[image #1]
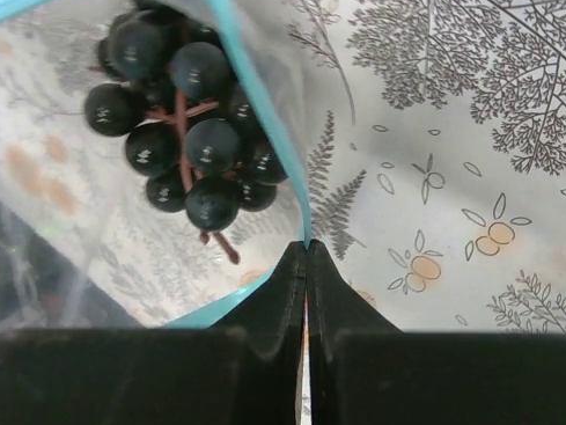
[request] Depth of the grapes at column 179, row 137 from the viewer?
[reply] 16.8 cm
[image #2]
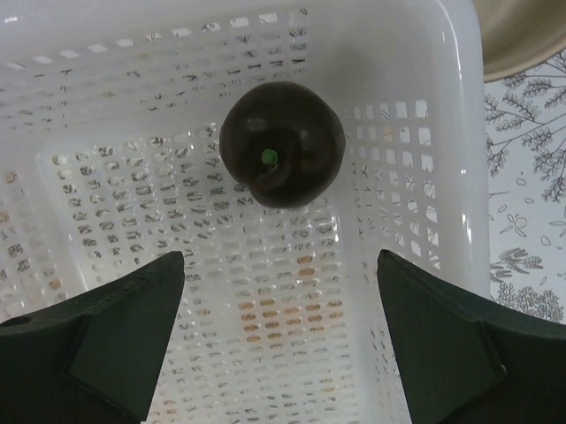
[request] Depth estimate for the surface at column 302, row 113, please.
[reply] 15.3 cm
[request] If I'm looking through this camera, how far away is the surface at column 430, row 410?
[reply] 9.7 cm
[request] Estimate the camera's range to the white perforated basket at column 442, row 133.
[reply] 12.0 cm
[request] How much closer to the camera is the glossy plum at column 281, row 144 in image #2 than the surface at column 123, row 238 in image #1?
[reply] 15.4 cm
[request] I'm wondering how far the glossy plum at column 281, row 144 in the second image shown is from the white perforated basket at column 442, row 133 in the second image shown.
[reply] 6.7 cm
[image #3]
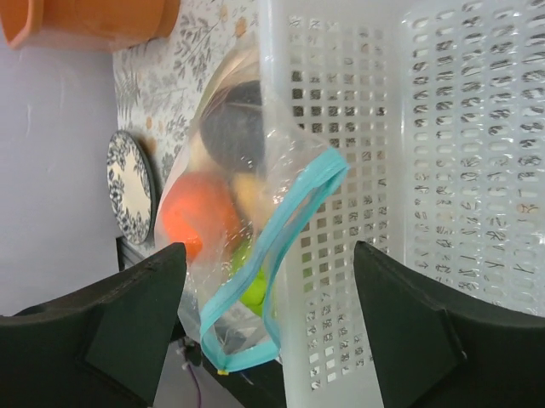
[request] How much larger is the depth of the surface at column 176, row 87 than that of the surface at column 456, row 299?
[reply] 39.7 cm
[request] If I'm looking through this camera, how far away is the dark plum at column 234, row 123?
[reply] 21.7 cm
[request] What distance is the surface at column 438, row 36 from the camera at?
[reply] 21.8 cm
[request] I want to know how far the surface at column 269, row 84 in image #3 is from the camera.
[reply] 19.9 cm
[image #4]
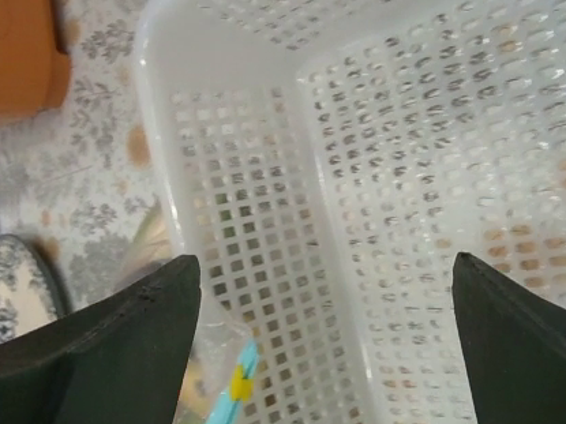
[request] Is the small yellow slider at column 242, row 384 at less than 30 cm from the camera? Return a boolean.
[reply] True
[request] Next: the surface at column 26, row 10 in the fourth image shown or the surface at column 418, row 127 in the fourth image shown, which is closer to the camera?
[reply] The surface at column 418, row 127 in the fourth image shown
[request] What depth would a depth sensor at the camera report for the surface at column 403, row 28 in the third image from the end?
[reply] 11.4 cm
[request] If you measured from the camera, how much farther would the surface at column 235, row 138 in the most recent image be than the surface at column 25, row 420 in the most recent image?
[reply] 27.0 cm
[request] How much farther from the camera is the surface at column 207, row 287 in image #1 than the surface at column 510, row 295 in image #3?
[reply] 7.1 cm
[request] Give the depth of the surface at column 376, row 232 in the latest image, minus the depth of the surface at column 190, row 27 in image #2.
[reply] 22.3 cm
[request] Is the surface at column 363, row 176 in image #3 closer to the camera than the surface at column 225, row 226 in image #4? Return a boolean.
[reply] True
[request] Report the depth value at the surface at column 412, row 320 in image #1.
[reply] 20.9 cm
